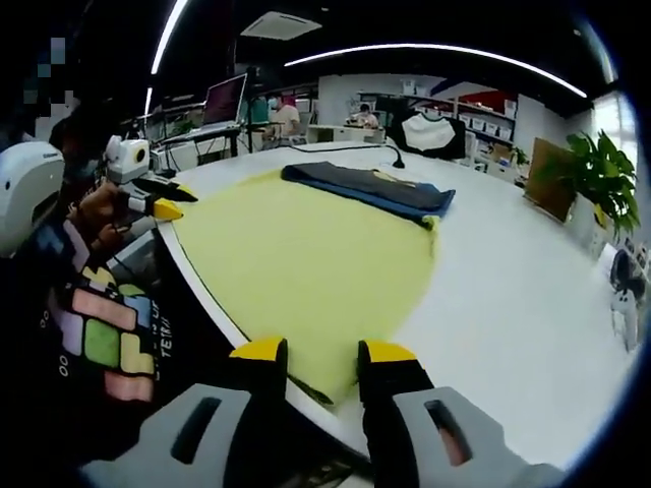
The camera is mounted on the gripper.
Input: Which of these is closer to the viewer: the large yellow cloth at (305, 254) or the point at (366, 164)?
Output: The large yellow cloth at (305, 254) sits closer.
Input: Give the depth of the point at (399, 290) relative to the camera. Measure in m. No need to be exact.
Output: About 0.17m from the camera.
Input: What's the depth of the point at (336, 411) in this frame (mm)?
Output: It's roughly 87mm from the lens.
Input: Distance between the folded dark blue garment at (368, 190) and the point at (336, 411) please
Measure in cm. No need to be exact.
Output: I get 32cm.
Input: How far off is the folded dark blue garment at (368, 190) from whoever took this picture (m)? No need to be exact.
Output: Roughly 0.35m from the viewpoint.
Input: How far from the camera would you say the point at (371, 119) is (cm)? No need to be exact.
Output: It's about 395cm away.
